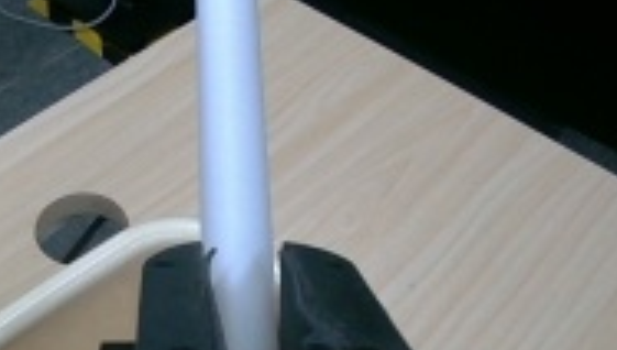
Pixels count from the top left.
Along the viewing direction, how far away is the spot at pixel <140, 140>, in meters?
Depth: 0.415 m.

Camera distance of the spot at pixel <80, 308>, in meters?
Looks like 0.177 m.

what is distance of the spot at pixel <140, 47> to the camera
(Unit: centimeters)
Maybe 144.4 cm.

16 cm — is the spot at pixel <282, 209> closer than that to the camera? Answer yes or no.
No

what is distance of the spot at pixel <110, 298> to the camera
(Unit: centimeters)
Depth: 18.6 cm.

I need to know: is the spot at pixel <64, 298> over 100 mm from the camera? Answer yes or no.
Yes

